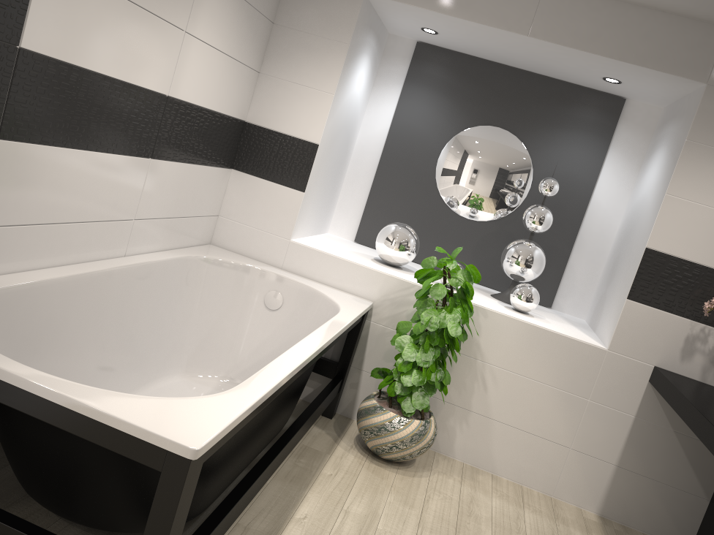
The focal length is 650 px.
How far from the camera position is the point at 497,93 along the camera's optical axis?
4120mm

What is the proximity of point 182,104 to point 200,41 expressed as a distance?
0.95ft

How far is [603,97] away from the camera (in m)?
3.99

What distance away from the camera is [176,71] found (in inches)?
108

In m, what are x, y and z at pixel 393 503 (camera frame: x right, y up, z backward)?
(0.16, -1.04, -2.90)

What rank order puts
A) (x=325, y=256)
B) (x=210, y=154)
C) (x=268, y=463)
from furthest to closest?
(x=325, y=256) > (x=210, y=154) > (x=268, y=463)

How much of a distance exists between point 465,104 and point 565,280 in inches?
51.5

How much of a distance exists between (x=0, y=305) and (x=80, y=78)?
798 mm

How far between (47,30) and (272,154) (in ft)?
5.65

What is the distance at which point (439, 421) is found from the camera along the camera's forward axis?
3.57m

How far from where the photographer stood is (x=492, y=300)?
379 cm

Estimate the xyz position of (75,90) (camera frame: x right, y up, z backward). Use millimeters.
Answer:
(-957, 604, -2183)

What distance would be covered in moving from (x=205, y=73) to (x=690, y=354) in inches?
108

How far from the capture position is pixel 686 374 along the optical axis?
10.8ft

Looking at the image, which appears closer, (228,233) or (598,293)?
(228,233)

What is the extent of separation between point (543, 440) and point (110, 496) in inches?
91.8

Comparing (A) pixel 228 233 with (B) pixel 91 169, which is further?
(A) pixel 228 233

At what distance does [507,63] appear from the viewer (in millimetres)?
4039

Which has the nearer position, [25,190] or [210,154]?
[25,190]

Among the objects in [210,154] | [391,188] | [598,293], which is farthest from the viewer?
[391,188]

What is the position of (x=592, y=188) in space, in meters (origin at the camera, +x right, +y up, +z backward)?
(1.48, 0.50, -4.06)

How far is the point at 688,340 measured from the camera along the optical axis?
3.27 metres

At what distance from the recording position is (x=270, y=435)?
2.81 metres
